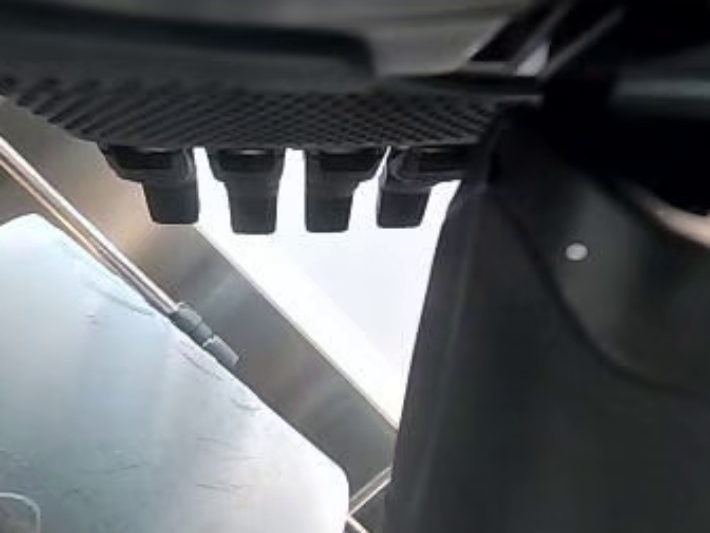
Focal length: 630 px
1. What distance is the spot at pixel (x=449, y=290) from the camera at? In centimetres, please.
~6.1 cm
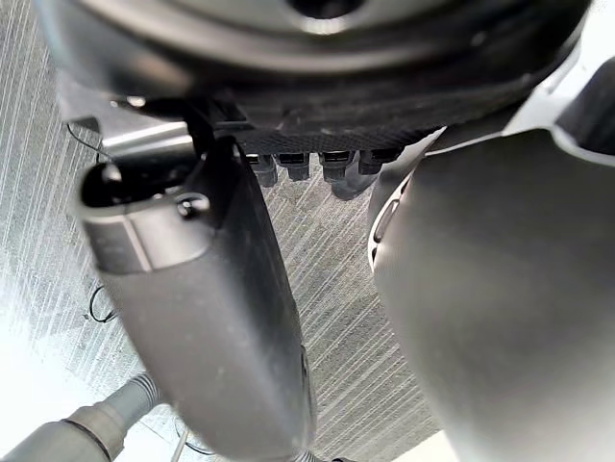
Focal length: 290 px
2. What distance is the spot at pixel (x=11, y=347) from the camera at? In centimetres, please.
~96.4 cm
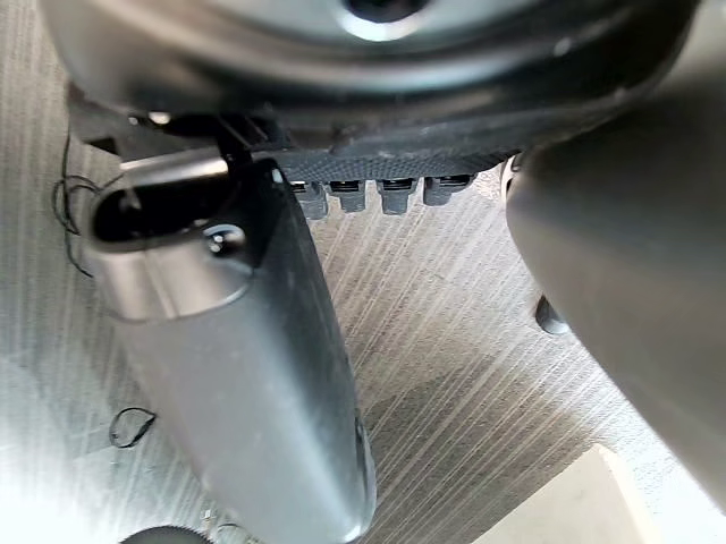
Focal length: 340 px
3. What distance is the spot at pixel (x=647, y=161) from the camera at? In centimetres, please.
~8.9 cm
